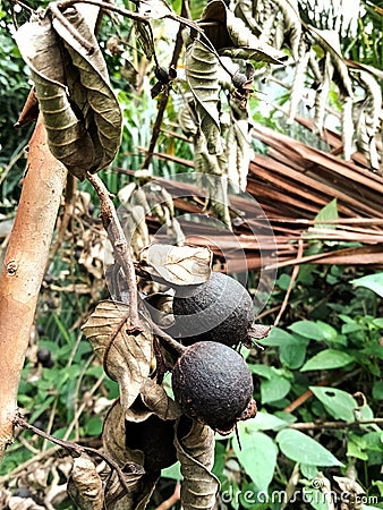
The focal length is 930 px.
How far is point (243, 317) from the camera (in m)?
0.504
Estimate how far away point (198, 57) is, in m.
0.569
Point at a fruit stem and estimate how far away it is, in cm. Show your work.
Location: (168, 340)
Endpoints: (150, 321), (183, 353)
Apparent size = sqrt((183 - 150)**2 + (353 - 321)**2) = 46 px
True size ~ 2.4 cm
Distance = focal length * true size / apparent size = 930 * 2.4 / 46 = 48.5 cm
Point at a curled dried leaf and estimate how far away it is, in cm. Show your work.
Location: (92, 87)
Endpoints: (70, 7), (111, 161)
Apparent size = sqrt((111 - 70)**2 + (161 - 7)**2) = 159 px
True size ~ 7.4 cm
Distance = focal length * true size / apparent size = 930 * 7.4 / 159 = 43.3 cm
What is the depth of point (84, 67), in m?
0.419
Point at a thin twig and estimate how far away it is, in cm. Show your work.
Location: (118, 245)
Endpoints: (98, 176), (139, 329)
Apparent size = sqrt((139 - 98)**2 + (329 - 176)**2) = 158 px
True size ~ 8.2 cm
Distance = focal length * true size / apparent size = 930 * 8.2 / 158 = 48.3 cm
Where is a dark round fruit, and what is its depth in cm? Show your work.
Location: (213, 384)
Endpoints: (190, 346), (235, 424)
Apparent size = sqrt((235 - 190)**2 + (424 - 346)**2) = 90 px
True size ~ 4.6 cm
Distance = focal length * true size / apparent size = 930 * 4.6 / 90 = 47.5 cm
